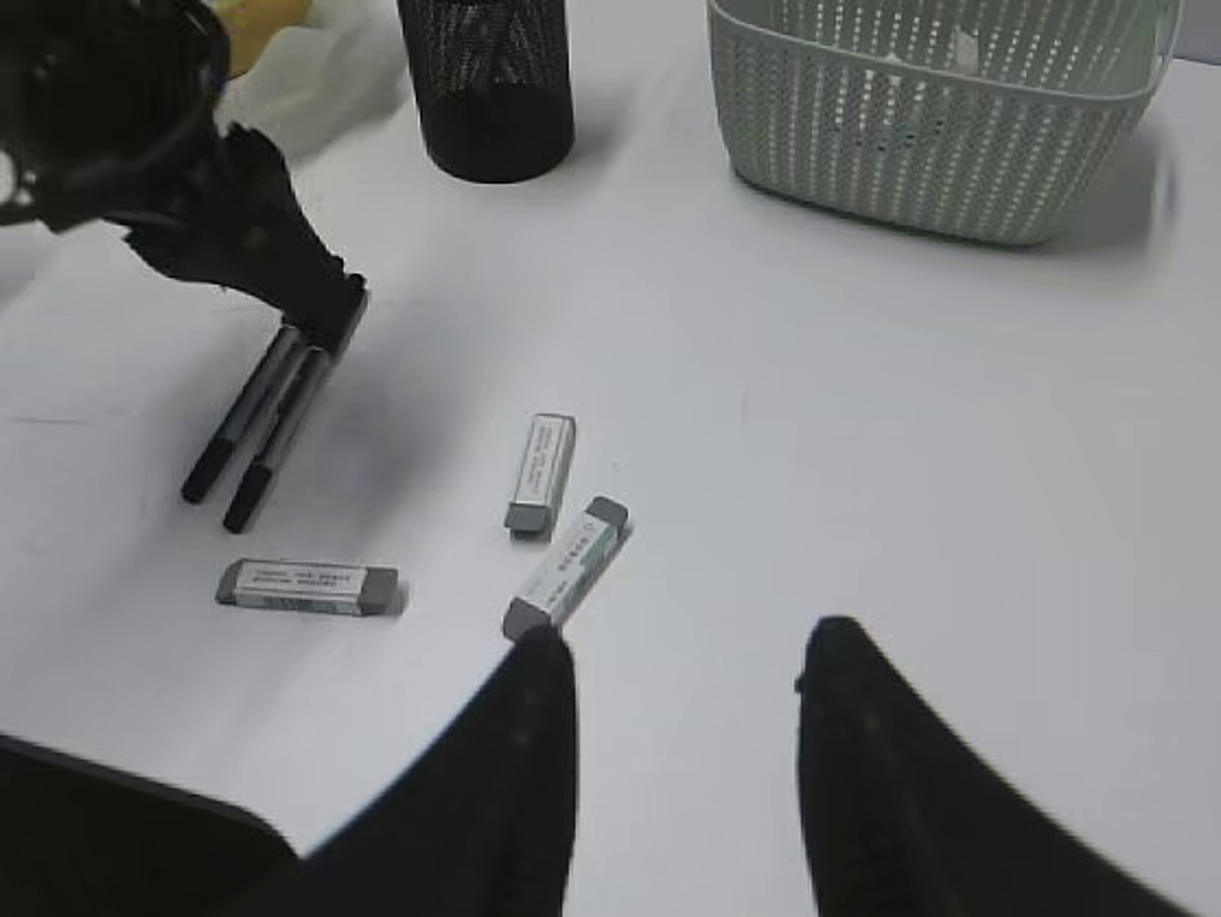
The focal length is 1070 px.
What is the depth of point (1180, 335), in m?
0.469
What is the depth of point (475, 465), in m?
0.413
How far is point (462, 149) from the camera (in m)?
0.508
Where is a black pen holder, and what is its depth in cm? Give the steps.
Position in the image: (486, 75)
Edge pixels: (416, 95), (569, 83)
Size in the image = √((569 − 416)² + (95 − 83)²) = 153 px
Physical size ≈ 7.1 cm
Depth = focal length × physical size / size in the image = 1070 × 7.1 / 153 = 49.7 cm
